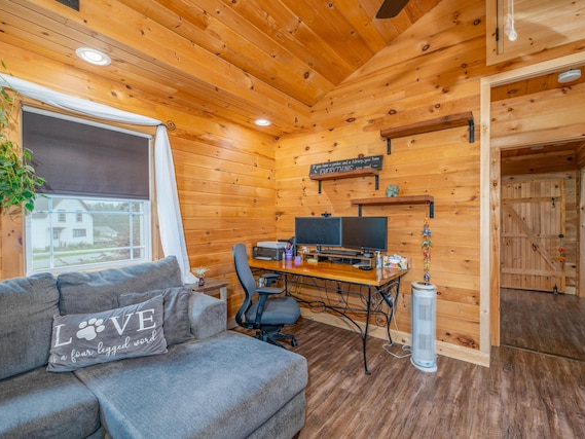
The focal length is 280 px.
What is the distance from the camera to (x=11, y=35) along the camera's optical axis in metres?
1.80

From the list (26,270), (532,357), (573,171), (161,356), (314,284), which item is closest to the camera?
(161,356)

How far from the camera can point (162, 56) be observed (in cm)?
209

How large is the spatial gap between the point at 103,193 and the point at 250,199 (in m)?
1.68

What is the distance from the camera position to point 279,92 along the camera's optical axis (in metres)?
3.15

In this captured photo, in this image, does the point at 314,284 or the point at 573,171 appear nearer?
the point at 314,284

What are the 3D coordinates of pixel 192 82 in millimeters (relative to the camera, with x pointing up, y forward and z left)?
(1180, 2410, 861)

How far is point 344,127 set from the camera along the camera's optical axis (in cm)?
337

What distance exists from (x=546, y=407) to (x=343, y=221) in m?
2.10

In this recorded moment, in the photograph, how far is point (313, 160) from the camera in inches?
144

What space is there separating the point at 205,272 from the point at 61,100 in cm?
194

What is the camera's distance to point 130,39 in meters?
1.90

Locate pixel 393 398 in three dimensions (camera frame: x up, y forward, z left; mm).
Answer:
(-1295, 2025, -729)

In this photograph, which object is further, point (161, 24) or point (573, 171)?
point (573, 171)

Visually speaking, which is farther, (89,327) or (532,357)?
(532,357)

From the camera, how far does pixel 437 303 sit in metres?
2.73

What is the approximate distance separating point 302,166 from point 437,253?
1.94 metres

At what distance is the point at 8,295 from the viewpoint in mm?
1551

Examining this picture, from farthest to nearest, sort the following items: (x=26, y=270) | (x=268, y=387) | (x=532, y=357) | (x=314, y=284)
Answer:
(x=314, y=284), (x=532, y=357), (x=26, y=270), (x=268, y=387)

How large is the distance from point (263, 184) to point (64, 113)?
7.30 feet

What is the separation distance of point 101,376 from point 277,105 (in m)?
2.85

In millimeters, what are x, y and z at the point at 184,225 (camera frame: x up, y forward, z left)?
(-65, 2933, 1134)

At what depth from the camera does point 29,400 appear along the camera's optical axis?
1.27m
